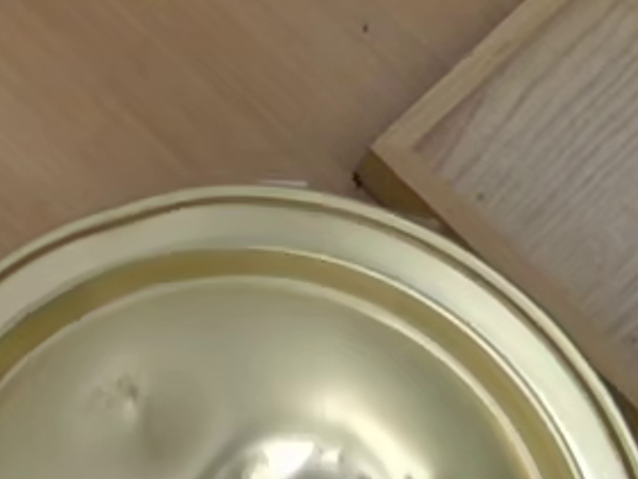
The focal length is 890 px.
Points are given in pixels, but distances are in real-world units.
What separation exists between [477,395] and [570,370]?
1.9 centimetres

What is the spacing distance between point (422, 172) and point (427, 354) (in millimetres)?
73

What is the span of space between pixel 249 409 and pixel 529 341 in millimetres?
59

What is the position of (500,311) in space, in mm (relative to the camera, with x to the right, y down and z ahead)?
(37, 15, 189)

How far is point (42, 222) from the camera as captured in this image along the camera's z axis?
0.257 m

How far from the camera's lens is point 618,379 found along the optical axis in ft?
0.790

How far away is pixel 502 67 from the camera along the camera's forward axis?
0.274 m

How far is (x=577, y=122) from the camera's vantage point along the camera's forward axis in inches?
10.73

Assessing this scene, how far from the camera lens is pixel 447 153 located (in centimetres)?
26.6

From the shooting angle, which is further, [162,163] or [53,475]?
[162,163]

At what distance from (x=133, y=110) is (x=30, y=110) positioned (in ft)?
0.103

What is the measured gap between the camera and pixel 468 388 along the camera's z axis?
18.8 cm

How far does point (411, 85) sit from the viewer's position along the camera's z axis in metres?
0.280

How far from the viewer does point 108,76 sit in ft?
0.888

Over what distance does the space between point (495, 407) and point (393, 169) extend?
0.268ft

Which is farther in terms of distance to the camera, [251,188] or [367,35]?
[367,35]

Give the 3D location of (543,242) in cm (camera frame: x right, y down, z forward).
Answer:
(6.2, 0.2, 26.3)

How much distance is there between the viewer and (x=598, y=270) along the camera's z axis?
26.3cm

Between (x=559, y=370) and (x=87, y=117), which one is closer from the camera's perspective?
(x=559, y=370)

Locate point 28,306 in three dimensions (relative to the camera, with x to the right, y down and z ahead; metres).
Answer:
(-0.061, 0.014, 0.179)

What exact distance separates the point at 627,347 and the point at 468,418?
0.298ft
